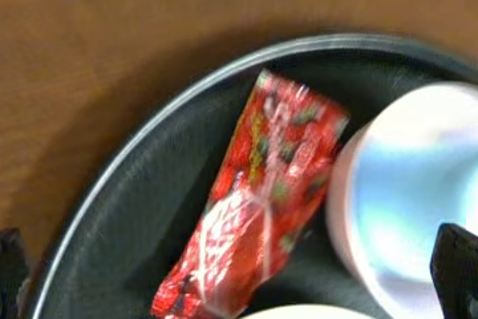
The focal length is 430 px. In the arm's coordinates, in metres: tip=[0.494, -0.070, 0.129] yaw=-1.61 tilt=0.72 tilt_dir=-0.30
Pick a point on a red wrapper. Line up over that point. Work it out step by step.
Red wrapper: at (268, 189)
Going straight down, the gripper lands at: (175, 220)
Error right in the image ≈ 0.046 m
Error up in the image ≈ 0.016 m
Image right, in the arm's axes = (cos(yaw), sin(yaw)) = (cos(-1.61), sin(-1.61)) = (-0.039, -0.999)
Image up, in the arm's axes = (-sin(yaw), cos(yaw)) = (0.999, -0.039)
Move = error right × image right + error up × image up = 0.046 × (-0.039, -0.999) + 0.016 × (0.999, -0.039) = (0.014, -0.047) m
Goal = tip + move = (0.494, -0.070) + (0.014, -0.047) = (0.508, -0.117) m
Length of the move = √(0.014² + (-0.047)²) = 0.049 m
Already lined up (within 0.02 m)? 0.049 ≥ 0.02, so no
